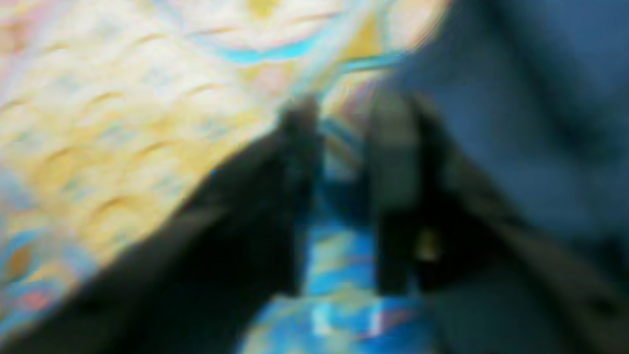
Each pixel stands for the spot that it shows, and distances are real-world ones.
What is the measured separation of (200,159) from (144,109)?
0.030 m

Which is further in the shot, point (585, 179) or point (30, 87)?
point (30, 87)

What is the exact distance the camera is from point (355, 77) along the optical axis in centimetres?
16.6

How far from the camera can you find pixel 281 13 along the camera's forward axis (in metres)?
0.172

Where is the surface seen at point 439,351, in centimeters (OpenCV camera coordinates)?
(4.3, 5.9, 16.1)

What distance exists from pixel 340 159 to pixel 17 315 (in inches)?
5.77

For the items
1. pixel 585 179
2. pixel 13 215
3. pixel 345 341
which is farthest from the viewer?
pixel 13 215

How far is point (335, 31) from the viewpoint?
0.548 feet

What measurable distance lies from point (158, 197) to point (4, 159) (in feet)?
0.230

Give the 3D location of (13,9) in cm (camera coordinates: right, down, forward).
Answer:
(-12.1, -6.8, 20.1)

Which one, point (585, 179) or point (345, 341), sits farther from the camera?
point (345, 341)

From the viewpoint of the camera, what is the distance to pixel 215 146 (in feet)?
0.590

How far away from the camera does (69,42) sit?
19.5cm

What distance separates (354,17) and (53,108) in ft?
0.409

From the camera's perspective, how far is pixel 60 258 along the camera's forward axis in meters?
0.199

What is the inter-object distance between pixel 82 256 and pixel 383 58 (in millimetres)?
139

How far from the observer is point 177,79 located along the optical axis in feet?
0.600

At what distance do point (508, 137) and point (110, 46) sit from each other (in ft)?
0.497

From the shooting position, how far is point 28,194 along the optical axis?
20.2 cm

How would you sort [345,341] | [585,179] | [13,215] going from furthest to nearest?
[13,215], [345,341], [585,179]

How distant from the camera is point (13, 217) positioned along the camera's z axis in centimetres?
20.4

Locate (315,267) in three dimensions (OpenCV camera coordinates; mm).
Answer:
(1, 32, 172)

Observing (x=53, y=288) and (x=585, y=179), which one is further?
(x=53, y=288)
